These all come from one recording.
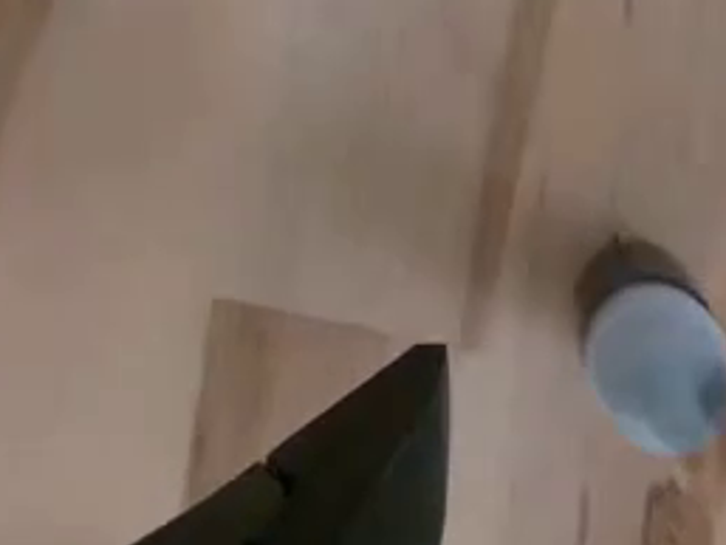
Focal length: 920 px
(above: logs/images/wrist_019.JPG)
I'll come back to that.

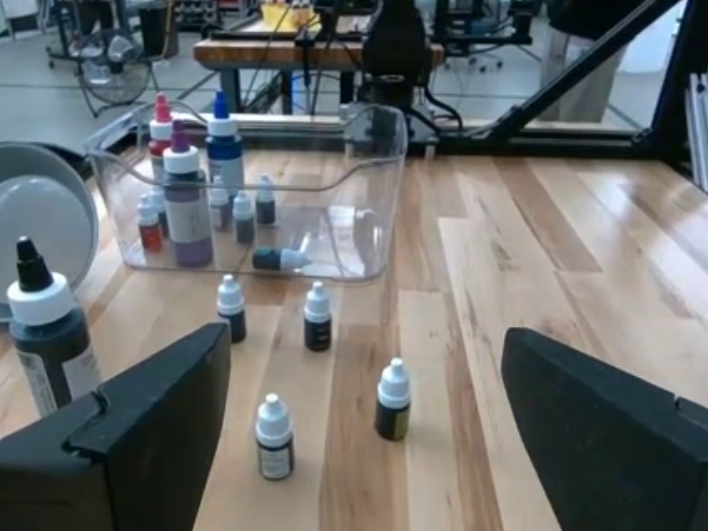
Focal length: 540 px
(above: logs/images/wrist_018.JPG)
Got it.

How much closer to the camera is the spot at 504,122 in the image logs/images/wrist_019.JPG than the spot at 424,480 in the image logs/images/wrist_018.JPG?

5.5 in.

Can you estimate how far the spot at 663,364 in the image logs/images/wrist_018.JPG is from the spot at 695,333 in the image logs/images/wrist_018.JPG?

2.1 in.

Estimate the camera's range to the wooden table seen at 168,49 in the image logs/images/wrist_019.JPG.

5.8 in.

